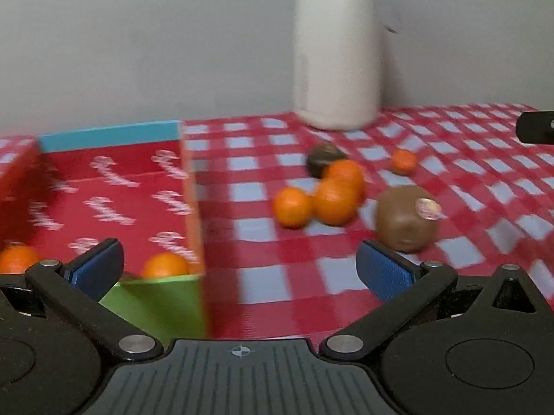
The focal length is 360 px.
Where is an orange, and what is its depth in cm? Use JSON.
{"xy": [292, 204], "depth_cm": 26.5}
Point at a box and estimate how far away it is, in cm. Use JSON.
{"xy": [60, 193], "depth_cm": 32.9}
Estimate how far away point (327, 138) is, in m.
0.438
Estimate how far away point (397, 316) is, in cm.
6.8
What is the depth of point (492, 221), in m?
0.245
